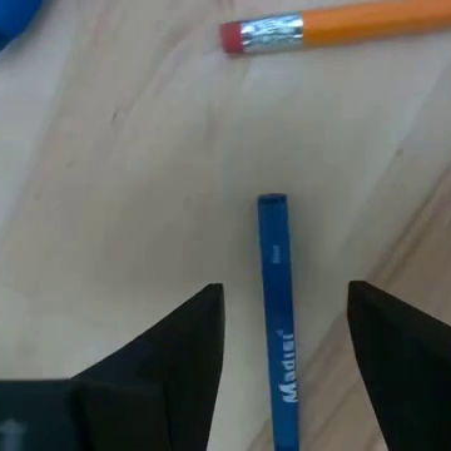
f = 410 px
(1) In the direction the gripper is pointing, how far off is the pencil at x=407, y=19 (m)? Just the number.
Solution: 0.012
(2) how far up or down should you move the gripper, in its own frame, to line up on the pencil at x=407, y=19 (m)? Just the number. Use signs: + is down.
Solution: -0.070
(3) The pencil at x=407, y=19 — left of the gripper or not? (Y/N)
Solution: N
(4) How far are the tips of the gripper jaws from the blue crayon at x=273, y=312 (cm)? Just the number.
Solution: 0.6
